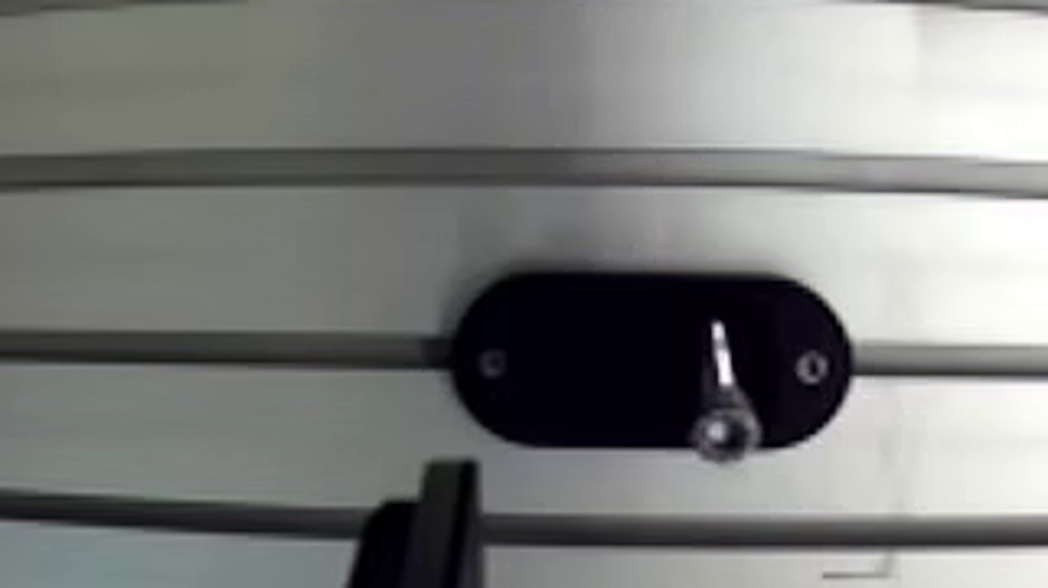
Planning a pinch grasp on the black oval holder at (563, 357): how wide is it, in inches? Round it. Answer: 2 in.
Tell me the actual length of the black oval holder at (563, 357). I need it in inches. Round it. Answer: 4 in.
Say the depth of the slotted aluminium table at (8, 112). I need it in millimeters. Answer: 326 mm.
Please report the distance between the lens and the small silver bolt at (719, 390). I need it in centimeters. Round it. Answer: 29 cm.
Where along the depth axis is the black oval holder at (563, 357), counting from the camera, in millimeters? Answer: 321 mm.
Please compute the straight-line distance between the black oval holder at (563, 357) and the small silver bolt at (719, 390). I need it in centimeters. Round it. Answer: 5 cm.
